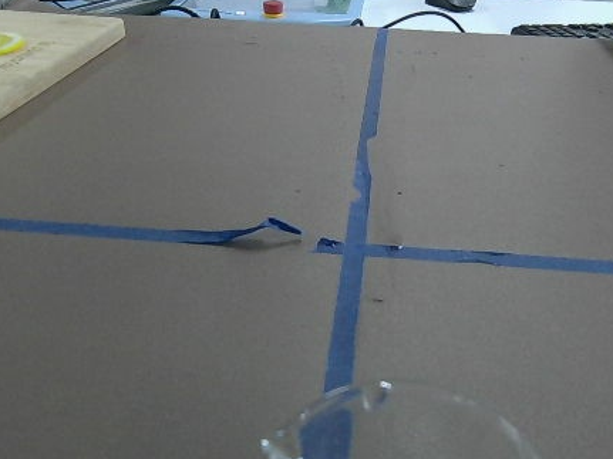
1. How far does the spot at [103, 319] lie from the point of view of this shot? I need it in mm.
267 millimetres
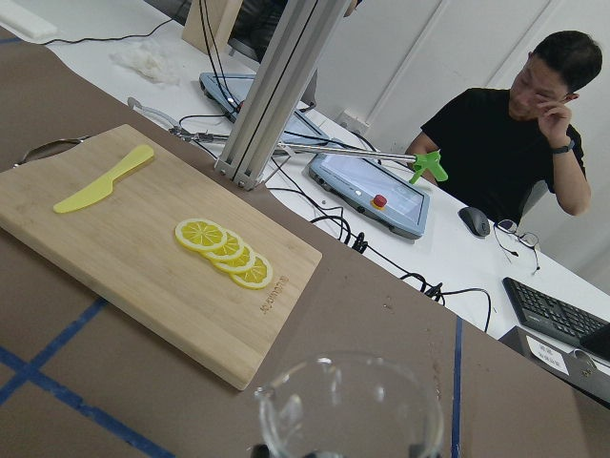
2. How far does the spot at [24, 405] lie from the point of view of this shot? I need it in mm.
328 millimetres
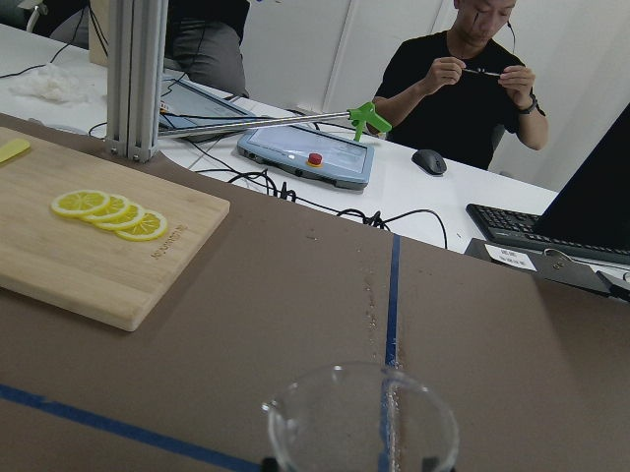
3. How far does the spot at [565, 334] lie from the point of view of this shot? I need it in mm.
569 millimetres
